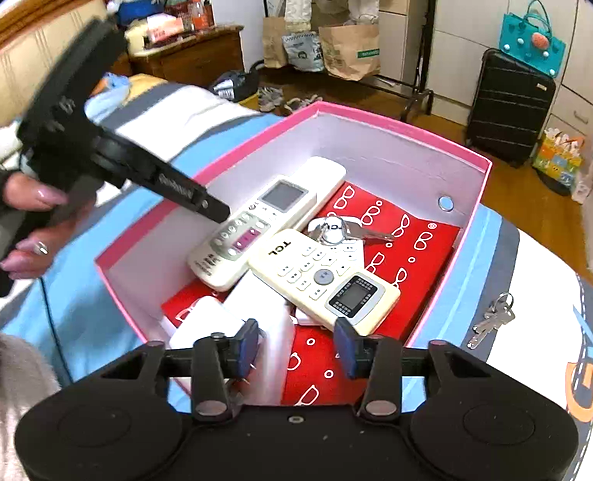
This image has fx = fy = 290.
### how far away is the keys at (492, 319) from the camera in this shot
approximately 227 millimetres

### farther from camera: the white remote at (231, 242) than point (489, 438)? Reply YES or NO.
YES

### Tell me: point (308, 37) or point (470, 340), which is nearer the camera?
point (470, 340)

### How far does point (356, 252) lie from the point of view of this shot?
approximately 255 millimetres

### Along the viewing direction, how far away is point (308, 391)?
approximately 184 millimetres

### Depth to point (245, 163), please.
approximately 270 millimetres

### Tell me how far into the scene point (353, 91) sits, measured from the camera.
approximately 1529 millimetres

